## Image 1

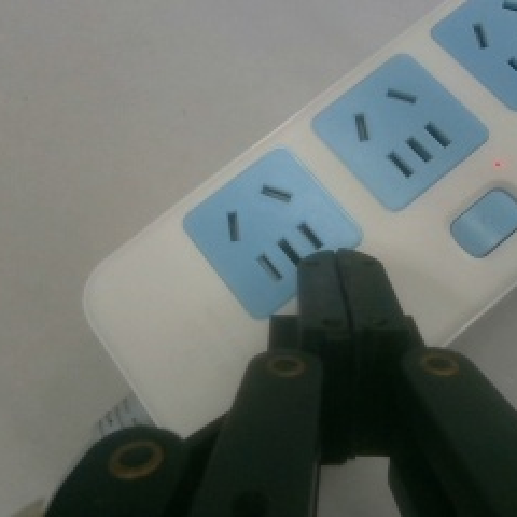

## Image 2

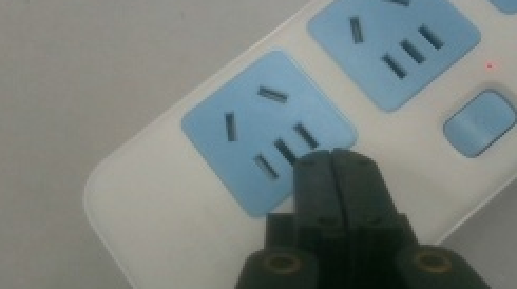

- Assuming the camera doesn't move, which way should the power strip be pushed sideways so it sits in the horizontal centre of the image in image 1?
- Left
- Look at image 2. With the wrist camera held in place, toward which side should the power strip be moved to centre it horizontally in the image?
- Left
